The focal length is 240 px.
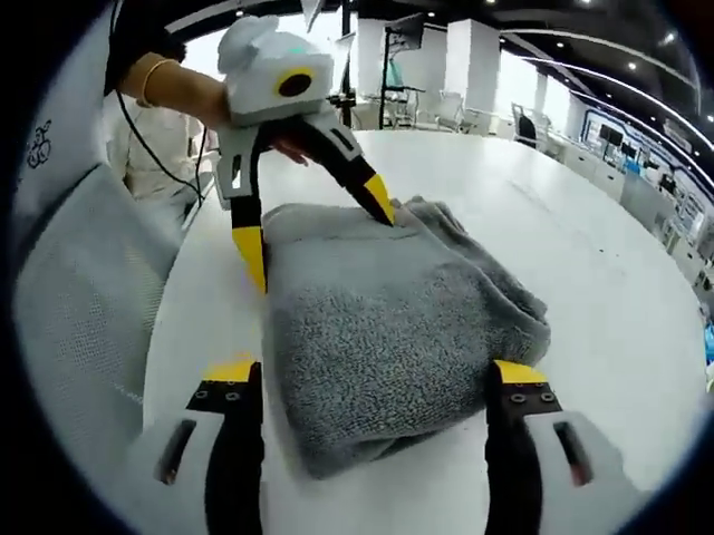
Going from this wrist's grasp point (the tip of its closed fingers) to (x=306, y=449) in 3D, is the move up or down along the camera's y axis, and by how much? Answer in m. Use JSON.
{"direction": "down", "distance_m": 0.025}

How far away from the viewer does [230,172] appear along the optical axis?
0.459 ft

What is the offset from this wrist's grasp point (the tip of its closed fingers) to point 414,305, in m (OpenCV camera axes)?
(0.015, -0.029, 0.006)

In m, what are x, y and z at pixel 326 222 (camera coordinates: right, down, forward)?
(-0.036, -0.032, 0.197)

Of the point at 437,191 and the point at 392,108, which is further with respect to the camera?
the point at 392,108

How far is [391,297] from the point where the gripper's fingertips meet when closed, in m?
0.036

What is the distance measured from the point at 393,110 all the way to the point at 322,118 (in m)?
2.250

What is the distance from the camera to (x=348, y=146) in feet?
0.624

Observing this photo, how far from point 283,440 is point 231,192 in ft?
0.534

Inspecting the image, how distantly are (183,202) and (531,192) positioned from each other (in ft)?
3.771

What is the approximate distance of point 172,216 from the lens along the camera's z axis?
2.132 feet

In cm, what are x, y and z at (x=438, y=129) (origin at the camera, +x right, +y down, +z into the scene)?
(90.8, -169.5, 263.5)

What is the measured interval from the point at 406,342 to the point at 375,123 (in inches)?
96.90

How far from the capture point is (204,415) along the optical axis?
53mm

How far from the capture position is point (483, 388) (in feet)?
0.310

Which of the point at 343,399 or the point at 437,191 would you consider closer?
the point at 343,399

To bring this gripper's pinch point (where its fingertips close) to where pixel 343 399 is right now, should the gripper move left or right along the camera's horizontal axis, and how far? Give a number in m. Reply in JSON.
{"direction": "left", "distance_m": 0.022}

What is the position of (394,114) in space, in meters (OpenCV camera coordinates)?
(0.252, -1.441, 2.001)

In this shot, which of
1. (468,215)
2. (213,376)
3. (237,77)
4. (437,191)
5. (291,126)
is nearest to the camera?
(213,376)

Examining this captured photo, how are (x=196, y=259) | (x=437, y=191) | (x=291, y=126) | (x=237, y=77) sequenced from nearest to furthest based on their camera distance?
(x=237, y=77), (x=291, y=126), (x=196, y=259), (x=437, y=191)

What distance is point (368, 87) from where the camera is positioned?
378.6cm

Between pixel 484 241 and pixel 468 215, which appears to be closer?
pixel 484 241

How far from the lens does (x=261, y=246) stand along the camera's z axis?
5.97 inches

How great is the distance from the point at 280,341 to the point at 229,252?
0.506 ft

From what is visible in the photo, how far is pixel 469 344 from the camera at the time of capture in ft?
0.370

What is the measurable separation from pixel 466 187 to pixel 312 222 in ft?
0.883

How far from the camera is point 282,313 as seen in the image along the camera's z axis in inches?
4.99
